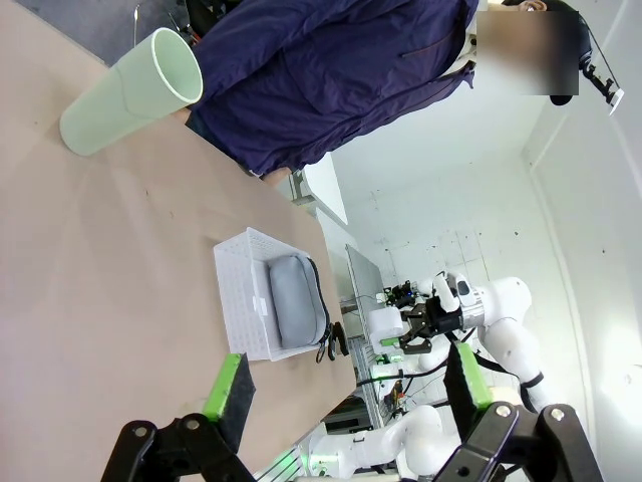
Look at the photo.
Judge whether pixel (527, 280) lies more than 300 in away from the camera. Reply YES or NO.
NO
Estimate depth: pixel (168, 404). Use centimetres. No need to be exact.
39 cm
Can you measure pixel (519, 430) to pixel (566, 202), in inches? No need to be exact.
133 in
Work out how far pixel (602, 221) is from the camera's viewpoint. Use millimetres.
2192 mm
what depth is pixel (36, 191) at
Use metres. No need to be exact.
0.28 m
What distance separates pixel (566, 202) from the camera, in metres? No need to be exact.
2.70 m
